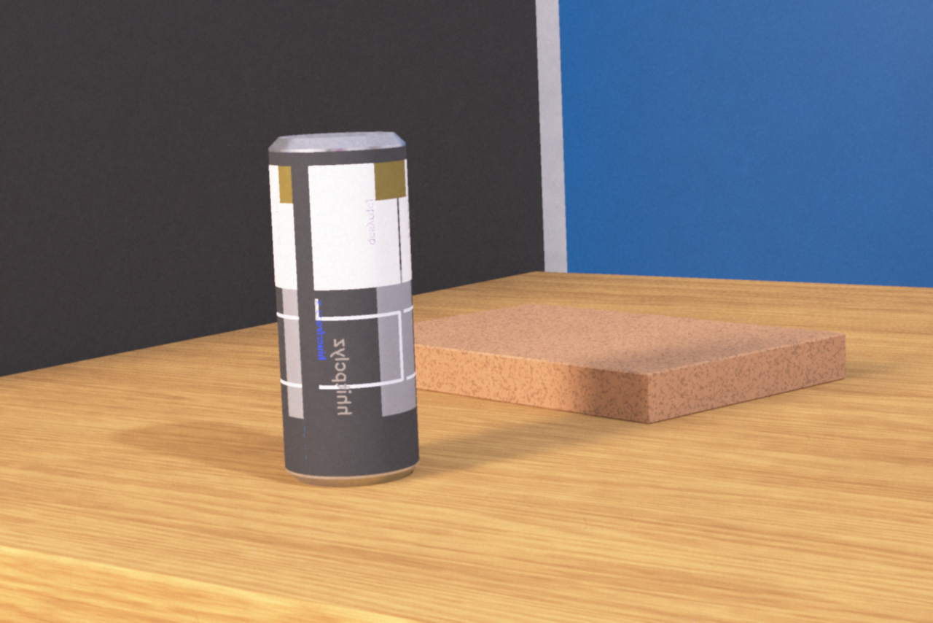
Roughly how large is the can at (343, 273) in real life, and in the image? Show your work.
Physical size ~ 13.5 cm
Opposite edges: (336, 132), (354, 486)
Size in pixels = sqrt((354 - 336)**2 + (486 - 132)**2) = 354 px
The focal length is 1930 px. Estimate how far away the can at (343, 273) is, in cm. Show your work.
Depth = focal length * physical size / size in pixels = 1930 * 13.5 / 354 = 73.6 cm
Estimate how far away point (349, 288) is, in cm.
72.9
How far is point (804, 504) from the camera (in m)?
0.686
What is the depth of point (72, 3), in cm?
107.7
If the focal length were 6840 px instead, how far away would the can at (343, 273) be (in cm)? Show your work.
Depth = focal length * physical size / size in pixels = 6840 * 13.5 / 354 = 260.8 cm
